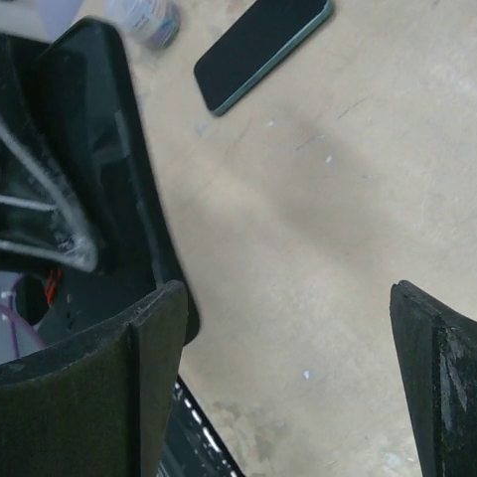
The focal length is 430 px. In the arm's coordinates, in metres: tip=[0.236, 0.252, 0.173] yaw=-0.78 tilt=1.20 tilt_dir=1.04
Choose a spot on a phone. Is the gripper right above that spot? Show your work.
Phone: at (277, 22)
Where the gripper would land: (424, 316)
Offset right in the picture ≈ -0.104 m
Offset up in the picture ≈ 0.257 m
Picture right, in the arm's axes = (cos(yaw), sin(yaw)) = (cos(-0.78), sin(-0.78)) = (0.711, -0.703)
Picture up, in the arm's axes = (-sin(yaw), cos(yaw)) = (0.703, 0.711)
Move = offset right × picture right + offset up × picture up = -0.104 × (0.711, -0.703) + 0.257 × (0.703, 0.711) = (0.107, 0.256) m
Target = tip + move = (0.236, 0.252) + (0.107, 0.256) = (0.343, 0.508) m
Distance to move = √(0.107² + 0.256²) = 0.277 m
Lined up (within 0.02 m)? 0.277 ≥ 0.02, so no
